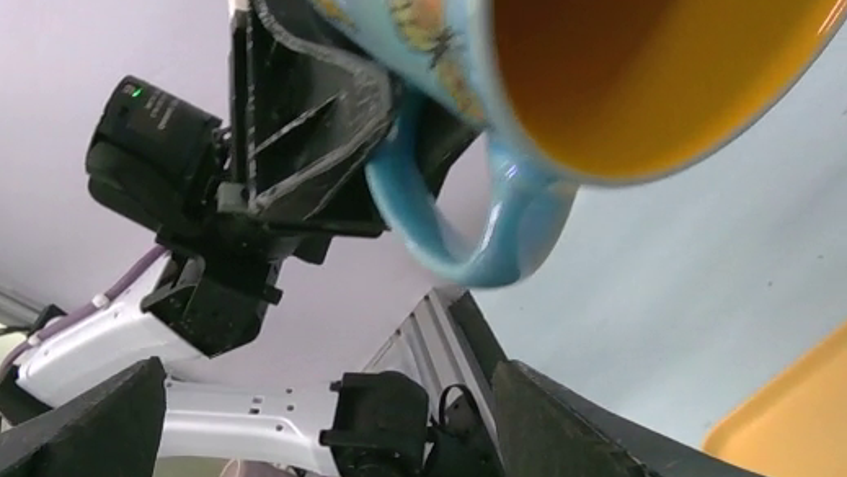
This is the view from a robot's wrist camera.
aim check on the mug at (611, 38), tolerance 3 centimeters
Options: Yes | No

No

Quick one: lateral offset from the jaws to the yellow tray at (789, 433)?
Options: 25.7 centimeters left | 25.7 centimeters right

25.7 centimeters right

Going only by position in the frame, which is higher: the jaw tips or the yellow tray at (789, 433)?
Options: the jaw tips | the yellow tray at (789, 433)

the jaw tips

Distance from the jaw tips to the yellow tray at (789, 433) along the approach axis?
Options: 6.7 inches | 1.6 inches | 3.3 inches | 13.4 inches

3.3 inches

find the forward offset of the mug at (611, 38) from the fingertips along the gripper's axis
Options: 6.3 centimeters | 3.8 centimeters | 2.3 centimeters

6.3 centimeters

